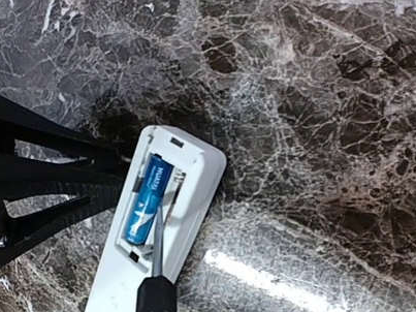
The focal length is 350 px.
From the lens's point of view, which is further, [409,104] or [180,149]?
[180,149]

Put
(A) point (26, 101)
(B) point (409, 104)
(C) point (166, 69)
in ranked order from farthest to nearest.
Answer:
1. (A) point (26, 101)
2. (C) point (166, 69)
3. (B) point (409, 104)

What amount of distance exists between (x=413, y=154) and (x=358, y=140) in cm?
2.2

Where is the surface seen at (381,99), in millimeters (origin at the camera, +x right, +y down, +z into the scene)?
(64, -21, 120)

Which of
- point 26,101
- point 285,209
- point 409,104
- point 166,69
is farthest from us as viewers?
point 26,101

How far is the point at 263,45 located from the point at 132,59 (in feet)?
0.228

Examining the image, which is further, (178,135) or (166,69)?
(166,69)

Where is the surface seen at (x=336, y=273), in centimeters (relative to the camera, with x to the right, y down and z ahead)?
(5.3, 4.5, 13.1)

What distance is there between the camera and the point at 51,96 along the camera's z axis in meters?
0.208

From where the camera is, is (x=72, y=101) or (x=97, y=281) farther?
(x=72, y=101)

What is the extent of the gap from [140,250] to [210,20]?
0.108 m

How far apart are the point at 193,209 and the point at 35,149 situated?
0.443 feet

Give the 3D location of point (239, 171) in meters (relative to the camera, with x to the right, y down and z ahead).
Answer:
(0.014, 0.007, 0.150)

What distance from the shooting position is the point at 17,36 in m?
0.227

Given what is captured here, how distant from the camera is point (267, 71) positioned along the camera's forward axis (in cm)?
14.1

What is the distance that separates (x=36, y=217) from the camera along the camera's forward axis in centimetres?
15.7

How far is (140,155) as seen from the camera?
15.1 centimetres

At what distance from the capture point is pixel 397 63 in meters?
0.116

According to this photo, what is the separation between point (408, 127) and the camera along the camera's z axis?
0.116 meters

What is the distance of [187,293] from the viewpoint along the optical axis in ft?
0.545

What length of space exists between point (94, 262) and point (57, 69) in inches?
4.84

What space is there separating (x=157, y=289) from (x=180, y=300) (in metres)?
0.071

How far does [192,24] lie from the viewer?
15.6 centimetres
